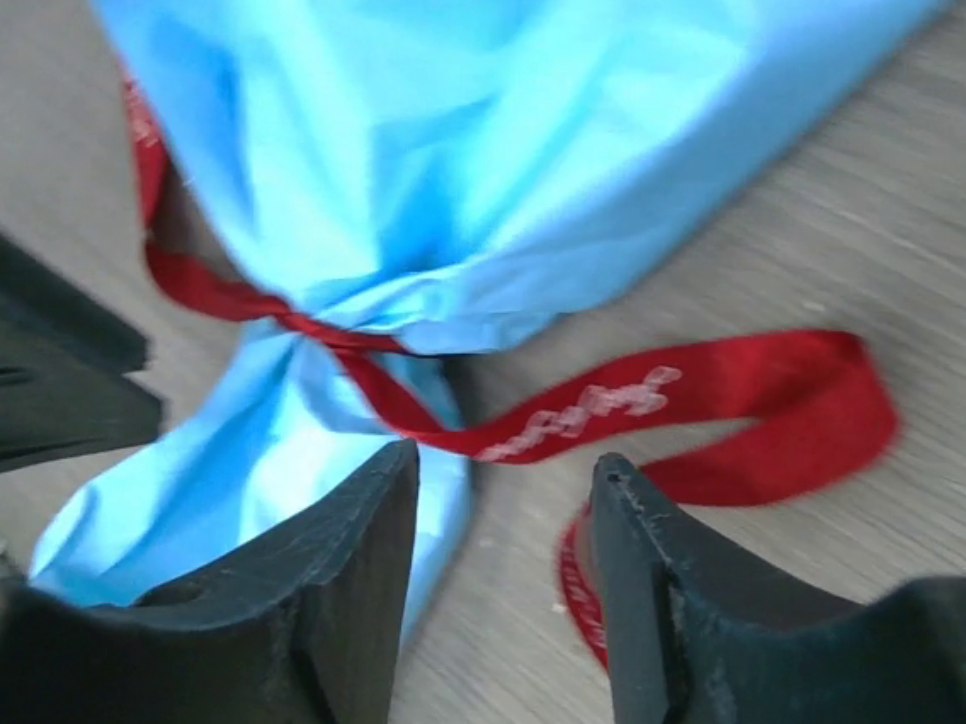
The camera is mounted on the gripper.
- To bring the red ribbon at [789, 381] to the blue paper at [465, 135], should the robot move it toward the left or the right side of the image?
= left
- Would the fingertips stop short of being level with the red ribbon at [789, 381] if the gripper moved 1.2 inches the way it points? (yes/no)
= yes
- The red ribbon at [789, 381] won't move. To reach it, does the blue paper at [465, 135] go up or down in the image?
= down
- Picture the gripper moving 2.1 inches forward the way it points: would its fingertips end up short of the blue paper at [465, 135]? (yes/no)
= yes
